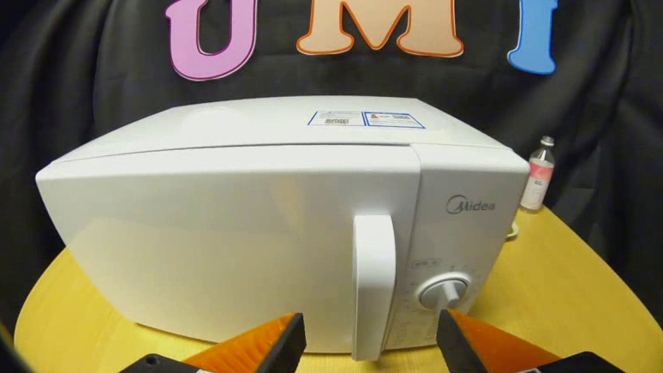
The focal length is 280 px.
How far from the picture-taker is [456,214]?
0.144 metres

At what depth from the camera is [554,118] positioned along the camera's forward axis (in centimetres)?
48.9

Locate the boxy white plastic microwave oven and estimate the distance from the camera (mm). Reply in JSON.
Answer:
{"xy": [271, 229], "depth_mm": 153}

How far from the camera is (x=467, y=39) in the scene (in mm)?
436

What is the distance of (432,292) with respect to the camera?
17.2 centimetres

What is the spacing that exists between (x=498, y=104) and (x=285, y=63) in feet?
1.536

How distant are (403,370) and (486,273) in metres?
0.155

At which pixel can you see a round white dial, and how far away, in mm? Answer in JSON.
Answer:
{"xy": [445, 292], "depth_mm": 165}

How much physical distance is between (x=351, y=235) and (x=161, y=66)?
2.331 ft

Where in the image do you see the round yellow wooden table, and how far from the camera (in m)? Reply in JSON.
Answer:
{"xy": [571, 291], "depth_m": 0.276}

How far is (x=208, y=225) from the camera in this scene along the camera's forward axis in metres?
0.154

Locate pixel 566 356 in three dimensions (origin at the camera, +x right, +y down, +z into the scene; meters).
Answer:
(0.287, 0.241, 0.177)

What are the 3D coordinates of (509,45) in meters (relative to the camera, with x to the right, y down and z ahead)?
(0.367, -0.359, 0.424)

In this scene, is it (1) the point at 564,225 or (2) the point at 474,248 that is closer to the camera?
(2) the point at 474,248

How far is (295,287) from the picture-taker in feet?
0.584

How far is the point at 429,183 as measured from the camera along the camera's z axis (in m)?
0.134

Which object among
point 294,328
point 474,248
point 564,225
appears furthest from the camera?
point 564,225

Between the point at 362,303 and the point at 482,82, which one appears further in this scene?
the point at 482,82

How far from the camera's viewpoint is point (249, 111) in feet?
0.847

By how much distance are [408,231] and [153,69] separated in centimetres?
75.0
